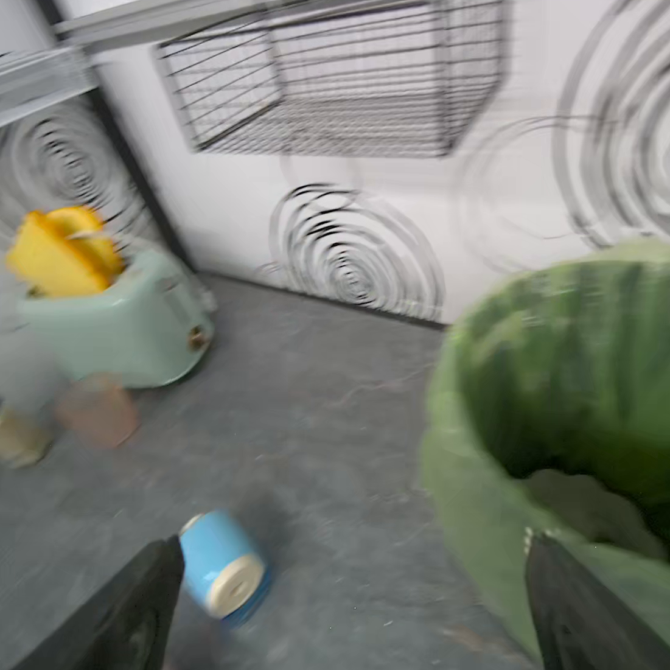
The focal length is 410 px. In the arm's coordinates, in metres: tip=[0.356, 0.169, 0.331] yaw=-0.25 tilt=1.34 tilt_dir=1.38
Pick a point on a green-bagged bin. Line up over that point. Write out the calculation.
Green-bagged bin: pixel (666, 404)
Spot straight below the gripper: below the picture
Offset right in the picture ≈ 0.184 m
Offset up in the picture ≈ 0.147 m
Picture right, in the arm's axes = (cos(yaw), sin(yaw)) = (cos(-0.25), sin(-0.25)) = (0.969, -0.247)
Picture up, in the arm's axes = (-sin(yaw), cos(yaw)) = (0.247, 0.969)
Move = offset right · picture right + offset up · picture up = 0.184 · (0.969, -0.247) + 0.147 · (0.247, 0.969) = (0.215, 0.097) m
New position = tip + move = (0.356, 0.169) + (0.215, 0.097) = (0.571, 0.266) m
Length of the move = √(0.215² + 0.097²) = 0.236 m
Lined up before moving (within 0.02 m)? 0.236 ≥ 0.02, so no
